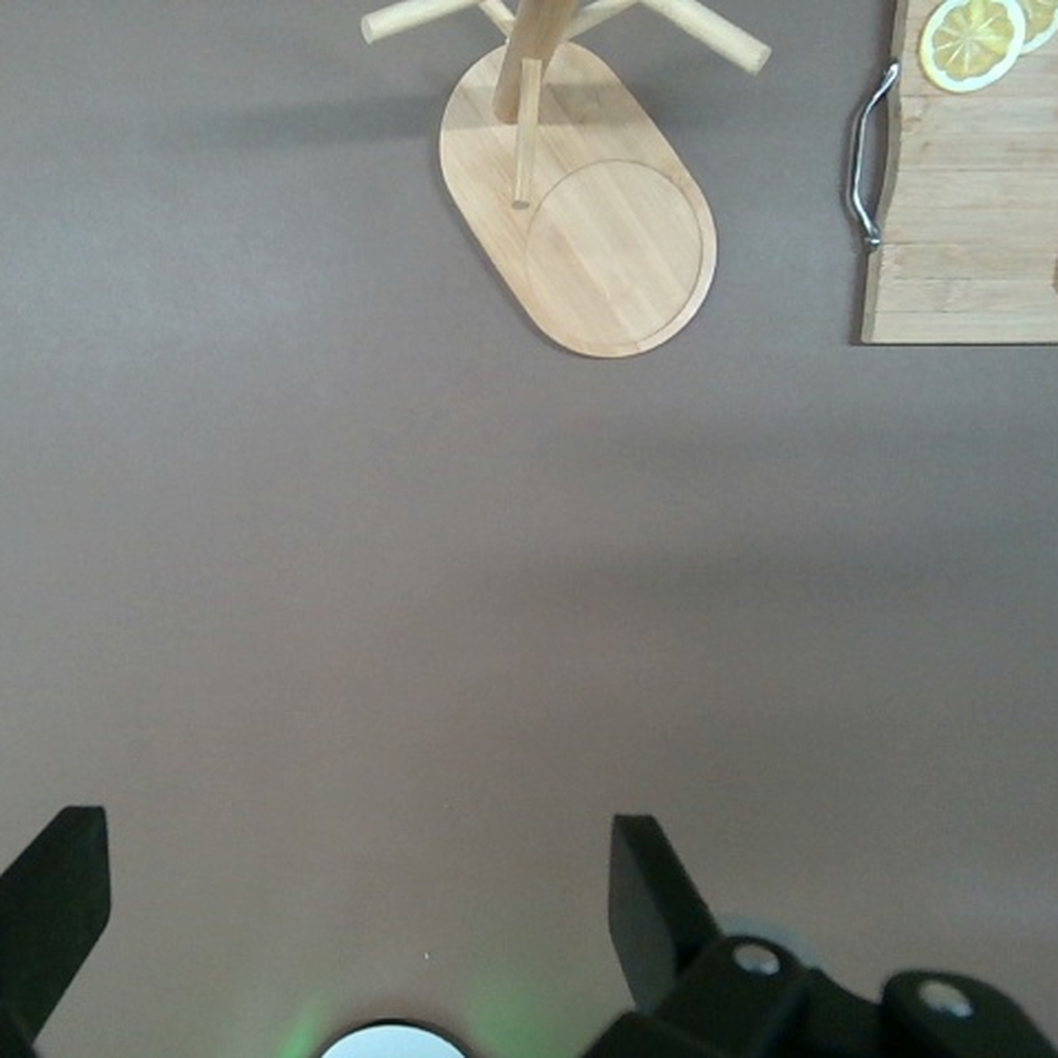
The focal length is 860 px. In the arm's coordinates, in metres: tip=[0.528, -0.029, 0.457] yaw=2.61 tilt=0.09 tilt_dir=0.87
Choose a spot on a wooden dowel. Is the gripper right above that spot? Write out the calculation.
Wooden dowel: at (527, 122)
Going straight down, the gripper lands at: (410, 509)
Offset right in the picture: about 0.067 m
Offset up in the picture: about 0.216 m
Picture right, in the arm's axes = (cos(yaw), sin(yaw)) = (cos(2.61), sin(2.61)) = (-0.862, 0.507)
Picture up, in the arm's axes = (-sin(yaw), cos(yaw)) = (-0.507, -0.862)
Move = offset right * picture right + offset up * picture up = 0.067 * (-0.862, 0.507) + 0.216 * (-0.507, -0.862) = (-0.167, -0.152) m
Target = tip + move = (0.528, -0.029) + (-0.167, -0.152) = (0.361, -0.181) m
Distance to move = sqrt((-0.167)^2 + (-0.152)^2) = 0.226 m
Lined up (within 0.02 m)? 0.226 >= 0.02, so no
